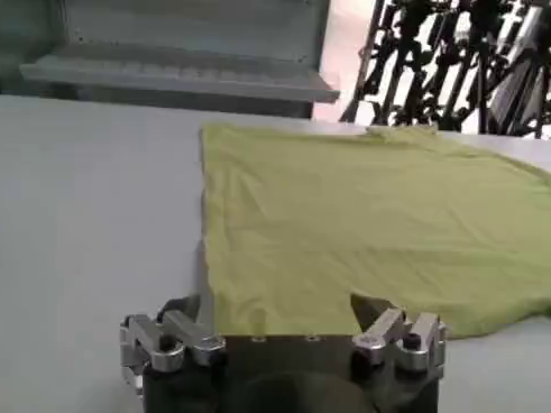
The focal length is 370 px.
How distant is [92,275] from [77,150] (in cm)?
23.5

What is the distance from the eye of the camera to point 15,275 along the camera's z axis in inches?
10.34

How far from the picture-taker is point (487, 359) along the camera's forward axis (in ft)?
0.882

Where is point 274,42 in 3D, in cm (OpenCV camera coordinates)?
(-0.6, -60.5, 137.0)

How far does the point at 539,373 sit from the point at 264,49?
1.334 metres

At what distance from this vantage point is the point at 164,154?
0.471 m

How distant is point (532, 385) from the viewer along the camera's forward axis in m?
0.256

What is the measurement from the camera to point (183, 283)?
28.4cm

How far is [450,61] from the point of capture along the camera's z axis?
1260 mm

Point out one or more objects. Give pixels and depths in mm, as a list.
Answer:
- shirt (389, 231): 389 mm

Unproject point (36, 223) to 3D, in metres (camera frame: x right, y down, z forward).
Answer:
(-0.213, 0.016, 0.317)

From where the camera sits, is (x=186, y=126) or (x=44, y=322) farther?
(x=186, y=126)

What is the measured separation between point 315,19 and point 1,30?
0.983m

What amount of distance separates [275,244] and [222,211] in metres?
0.069

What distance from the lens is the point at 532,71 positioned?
1.393 meters

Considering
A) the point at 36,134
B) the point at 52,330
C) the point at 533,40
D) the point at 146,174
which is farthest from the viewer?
the point at 533,40

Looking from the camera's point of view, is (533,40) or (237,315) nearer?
(237,315)

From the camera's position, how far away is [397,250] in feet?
1.194
